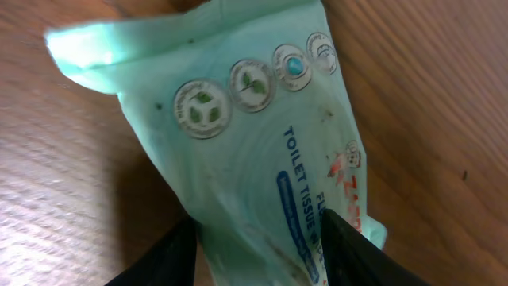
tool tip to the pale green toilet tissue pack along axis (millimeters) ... 13
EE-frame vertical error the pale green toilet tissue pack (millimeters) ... up: 56
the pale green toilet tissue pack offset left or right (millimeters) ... left: 10
